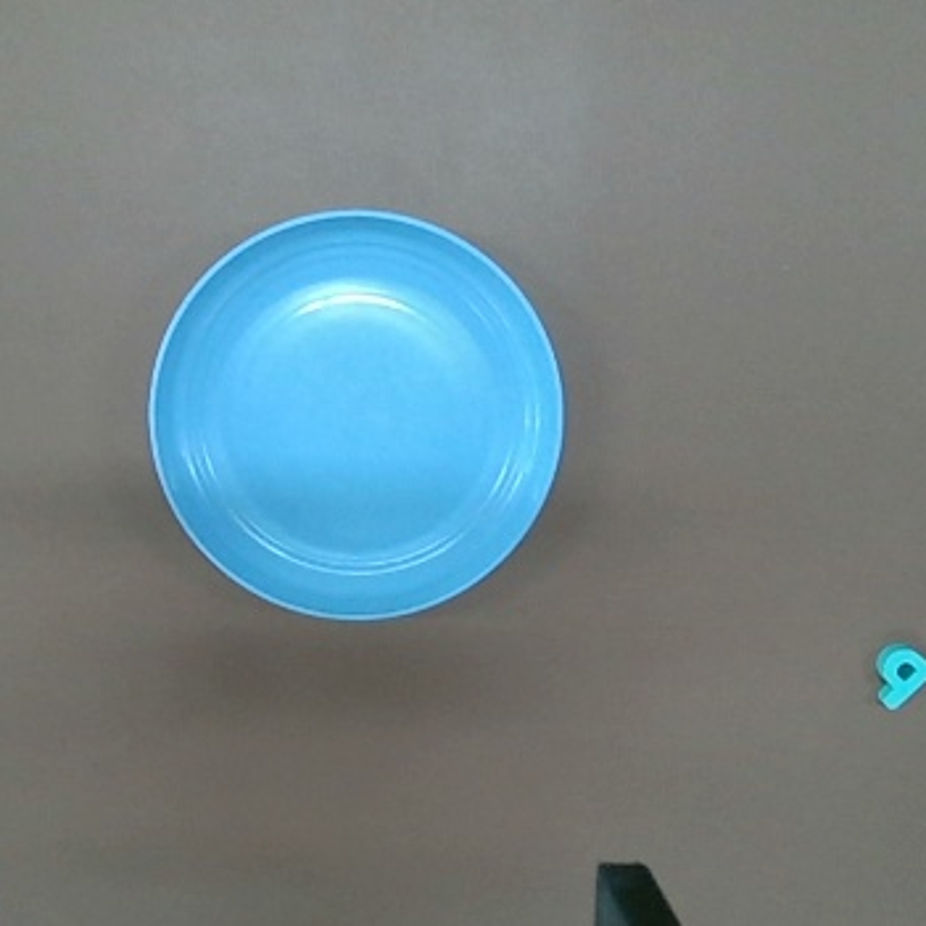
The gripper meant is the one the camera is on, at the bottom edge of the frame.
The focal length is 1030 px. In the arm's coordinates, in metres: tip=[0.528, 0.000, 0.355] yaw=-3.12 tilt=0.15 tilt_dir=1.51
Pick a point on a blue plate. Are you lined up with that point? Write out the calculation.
Blue plate: at (357, 402)
Going straight down, the gripper lands at: (349, 452)
Error right in the image ≈ 0.005 m
Error up in the image ≈ 0.025 m
Image right, in the arm's axes = (cos(yaw), sin(yaw)) = (cos(-3.12), sin(-3.12)) = (-1.000, -0.022)
Image up, in the arm's axes = (-sin(yaw), cos(yaw)) = (0.022, -1.000)
Move = error right × image right + error up × image up = 0.005 × (-1.000, -0.022) + 0.025 × (0.022, -1.000) = (-0.004, -0.025) m
Goal = tip + move = (0.528, 0.000) + (-0.004, -0.025) = (0.524, -0.025) m
Distance to move = √((-0.004)² + (-0.025)²) = 0.025 m
Lined up (within 0.02 m)? 0.025 ≥ 0.02, so no
